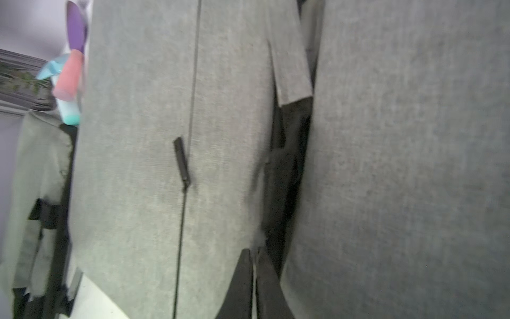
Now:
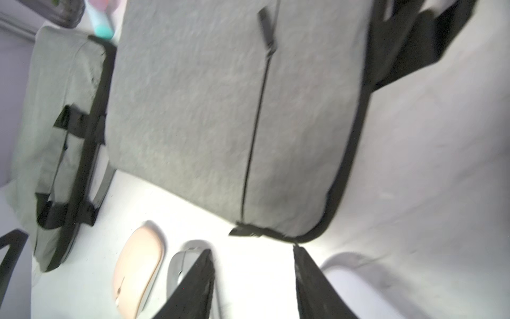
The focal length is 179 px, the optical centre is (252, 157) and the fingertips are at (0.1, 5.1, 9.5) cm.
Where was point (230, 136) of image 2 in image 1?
[158, 270]
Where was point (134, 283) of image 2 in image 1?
out of view
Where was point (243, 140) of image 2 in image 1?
[169, 278]
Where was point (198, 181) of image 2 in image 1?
[136, 312]
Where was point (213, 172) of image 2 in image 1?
[147, 306]
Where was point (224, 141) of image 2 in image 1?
[154, 274]
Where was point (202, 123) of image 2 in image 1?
[135, 248]
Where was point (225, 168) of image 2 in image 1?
[156, 305]
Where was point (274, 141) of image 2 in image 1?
[195, 286]
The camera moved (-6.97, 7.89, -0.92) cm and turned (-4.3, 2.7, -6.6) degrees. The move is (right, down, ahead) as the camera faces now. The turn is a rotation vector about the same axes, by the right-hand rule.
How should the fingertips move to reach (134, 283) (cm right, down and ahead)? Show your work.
In image 1: out of view, so can't triangulate
Depth by eye ≈ 21.2 cm
Right of the camera ≈ -14.0 cm
Down from the camera ≈ 13.9 cm
Offset = (right, down, depth) - fingertips = (-14.0, 13.9, 21.2) - (0.1, 5.1, 9.5) = (-14.1, 8.8, 11.7) cm
Between the fingers? no
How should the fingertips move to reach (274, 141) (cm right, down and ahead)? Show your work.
In image 1: (195, 286)
Lens distortion: small
With the camera's turn undone = (195, 286) rotated by (4.3, -2.7, 6.6) degrees = (175, 261)
Shift in y = 261 - 141 = 120 px
Pixels from centre = 261 - 157 = 104 px
Depth = (focal length × move down - pixels from centre × move ahead) / shift = (179 × 7.89 - 104 × (-0.92)) / 120 = (1412.31 - (-95.68)) / 120 = 1507.99 / 120 = 12.6 cm
Right of the camera = (x - centre x) × depth / focal length = (274 - 252) × 12.6 / 179 = 1.5 cm
Down from the camera = (y - centre y) × depth / focal length = (141 - 157) × 12.6 / 179 = -1.1 cm
Offset = (right, down, depth) - fingertips = (1.5, -1.1, 12.6) - (0.1, 5.1, 9.5) = (1.4, -6.2, 3.1) cm
Between the fingers? no
